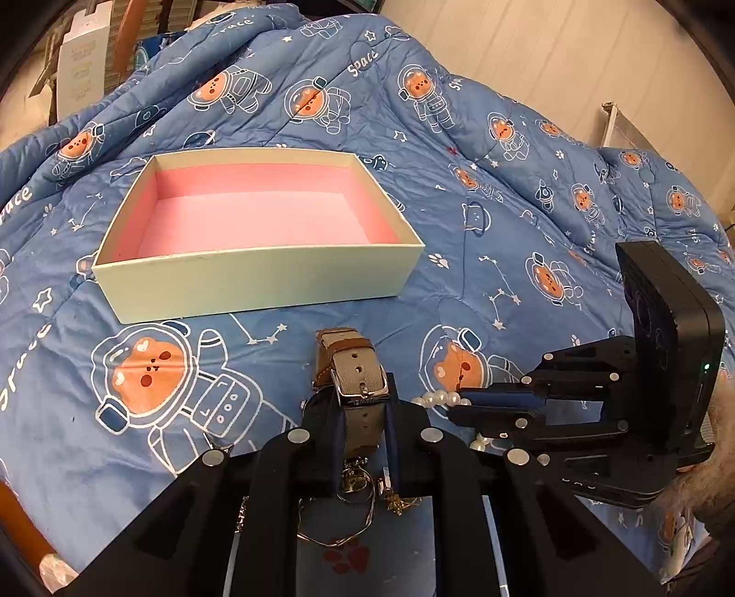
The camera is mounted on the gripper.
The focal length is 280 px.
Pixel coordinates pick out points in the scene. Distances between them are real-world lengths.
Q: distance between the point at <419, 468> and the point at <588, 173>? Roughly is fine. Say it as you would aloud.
Seventy-three centimetres
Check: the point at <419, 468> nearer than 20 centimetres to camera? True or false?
True
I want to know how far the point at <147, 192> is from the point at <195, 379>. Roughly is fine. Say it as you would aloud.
Seventeen centimetres
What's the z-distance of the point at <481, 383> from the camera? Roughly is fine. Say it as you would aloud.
Nineteen centimetres
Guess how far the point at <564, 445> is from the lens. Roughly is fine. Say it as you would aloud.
Ten centimetres
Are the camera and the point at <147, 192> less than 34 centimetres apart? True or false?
True
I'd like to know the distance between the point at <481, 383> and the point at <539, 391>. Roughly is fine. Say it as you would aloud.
Five centimetres
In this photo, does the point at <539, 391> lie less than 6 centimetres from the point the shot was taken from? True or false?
False
